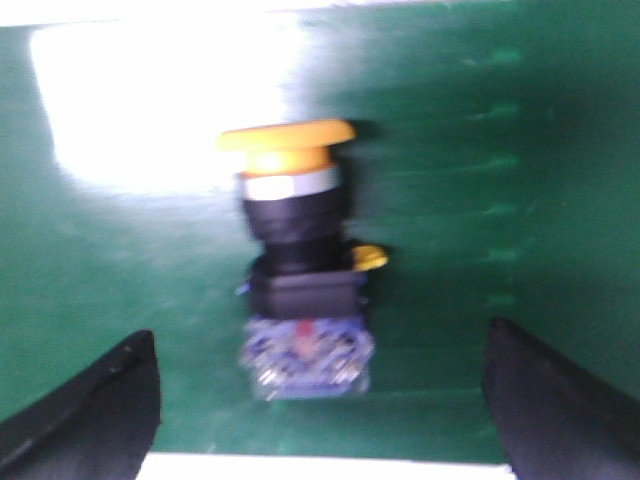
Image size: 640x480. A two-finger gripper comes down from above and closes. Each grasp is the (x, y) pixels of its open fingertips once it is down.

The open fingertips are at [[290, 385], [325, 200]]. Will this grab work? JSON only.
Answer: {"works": false, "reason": "too_narrow"}

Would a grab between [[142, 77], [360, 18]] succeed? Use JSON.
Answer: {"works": false, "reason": "misses"}

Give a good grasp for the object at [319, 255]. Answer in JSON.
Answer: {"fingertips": [[208, 316], [416, 254]]}

